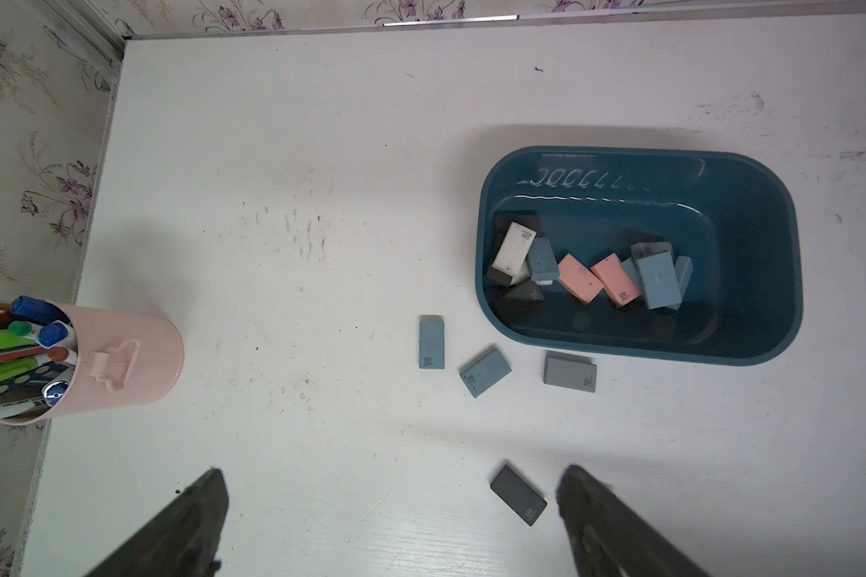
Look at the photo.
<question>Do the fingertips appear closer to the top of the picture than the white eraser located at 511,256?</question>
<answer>No.</answer>
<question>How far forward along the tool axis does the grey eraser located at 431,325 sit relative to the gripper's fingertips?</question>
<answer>22.7 cm.</answer>
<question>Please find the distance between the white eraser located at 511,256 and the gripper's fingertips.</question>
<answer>26.1 cm.</answer>
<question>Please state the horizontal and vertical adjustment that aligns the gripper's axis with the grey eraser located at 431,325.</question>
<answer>Right 3.7 cm / down 9.0 cm.</answer>
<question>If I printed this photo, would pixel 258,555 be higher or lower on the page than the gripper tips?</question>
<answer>Lower.</answer>
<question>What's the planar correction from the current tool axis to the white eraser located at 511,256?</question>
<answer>Right 11.0 cm / down 2.5 cm.</answer>
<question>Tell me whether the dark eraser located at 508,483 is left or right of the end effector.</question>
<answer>Right.</answer>
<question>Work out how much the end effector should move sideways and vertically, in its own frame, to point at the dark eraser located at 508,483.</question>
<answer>Right 10.4 cm / down 19.6 cm.</answer>
